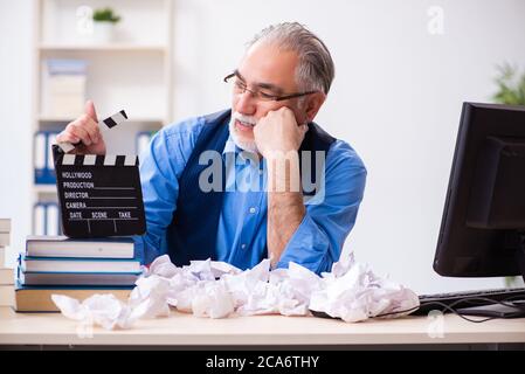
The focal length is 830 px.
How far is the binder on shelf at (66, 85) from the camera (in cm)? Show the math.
Opposite edges: (64, 58), (64, 120)
Actual size ≈ 30.8 cm
Size in the image = 120 − 58 = 62 px
Depth = focal length × actual size ÷ size in the image = 830 × 30.8 ÷ 62 = 412.3 cm
